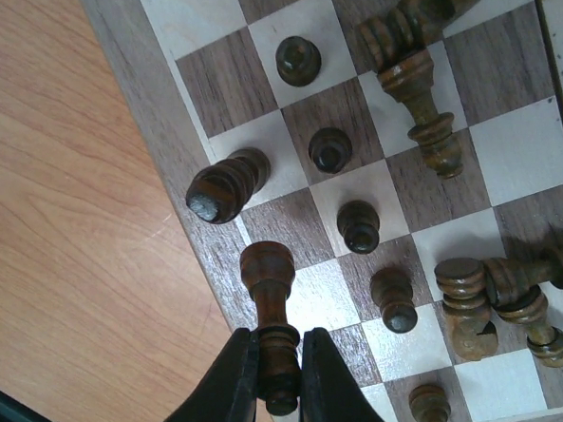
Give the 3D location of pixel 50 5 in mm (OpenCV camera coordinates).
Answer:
(-101, -90, 161)

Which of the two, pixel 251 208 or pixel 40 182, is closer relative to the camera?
pixel 251 208

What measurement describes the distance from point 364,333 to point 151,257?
0.108 meters

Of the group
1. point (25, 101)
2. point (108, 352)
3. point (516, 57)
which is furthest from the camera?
point (108, 352)

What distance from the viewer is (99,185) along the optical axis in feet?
0.589

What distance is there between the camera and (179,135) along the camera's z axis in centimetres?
14.4

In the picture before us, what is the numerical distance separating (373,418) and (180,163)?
11.8 centimetres

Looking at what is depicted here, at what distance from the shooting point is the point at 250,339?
7.8 centimetres

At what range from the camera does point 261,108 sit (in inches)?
5.40

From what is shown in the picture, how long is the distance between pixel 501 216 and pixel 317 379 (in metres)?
0.108

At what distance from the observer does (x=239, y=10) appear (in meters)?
0.130

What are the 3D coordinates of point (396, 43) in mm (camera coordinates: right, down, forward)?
(35, -51, 112)

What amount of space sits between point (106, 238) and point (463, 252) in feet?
0.538

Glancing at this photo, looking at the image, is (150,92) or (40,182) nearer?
(150,92)

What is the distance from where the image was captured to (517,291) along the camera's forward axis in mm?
126

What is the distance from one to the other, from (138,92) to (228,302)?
92 millimetres

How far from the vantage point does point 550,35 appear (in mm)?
120

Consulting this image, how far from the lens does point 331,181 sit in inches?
5.54

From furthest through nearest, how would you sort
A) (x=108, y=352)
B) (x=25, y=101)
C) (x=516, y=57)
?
(x=108, y=352) > (x=25, y=101) > (x=516, y=57)

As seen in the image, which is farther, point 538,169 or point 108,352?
point 108,352

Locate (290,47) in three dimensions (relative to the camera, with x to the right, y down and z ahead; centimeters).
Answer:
(0.3, -4.7, 10.6)

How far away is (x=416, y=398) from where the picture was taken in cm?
15.5

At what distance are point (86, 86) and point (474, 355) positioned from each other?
0.649 ft
